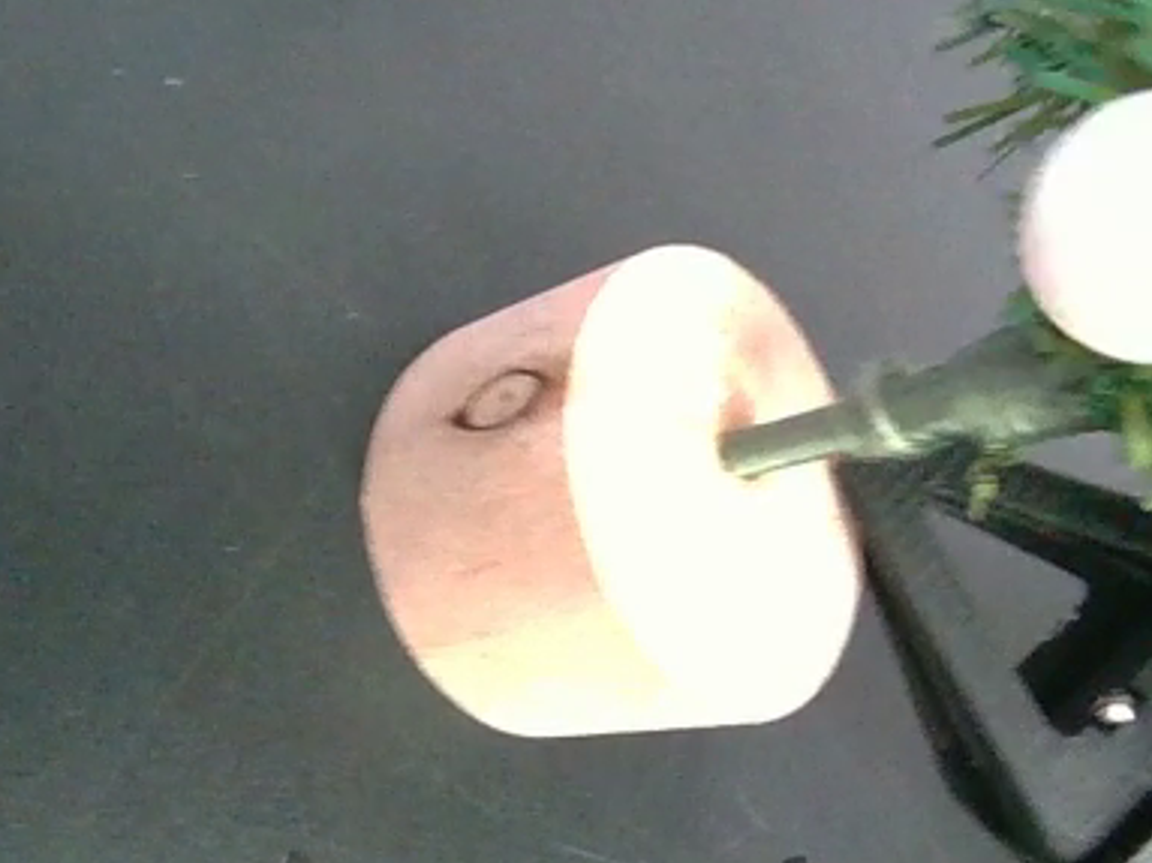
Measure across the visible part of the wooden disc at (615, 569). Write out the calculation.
Actual span ~ 7.5 cm
Opposite edges: (571, 284), (640, 729)
Span in the image = sqrt((640 - 571)**2 + (729 - 284)**2) = 450 px
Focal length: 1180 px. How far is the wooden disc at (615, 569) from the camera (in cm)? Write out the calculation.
Distance from the camera = focal length * actual span / span in the image = 1180 * 7.5 / 450 = 19.7 cm
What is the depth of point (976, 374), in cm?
16.6
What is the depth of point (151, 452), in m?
0.177
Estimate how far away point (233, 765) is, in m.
0.178
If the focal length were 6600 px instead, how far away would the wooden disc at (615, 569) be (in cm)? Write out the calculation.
Distance from the camera = focal length * actual span / span in the image = 6600 * 7.5 / 450 = 110.0 cm
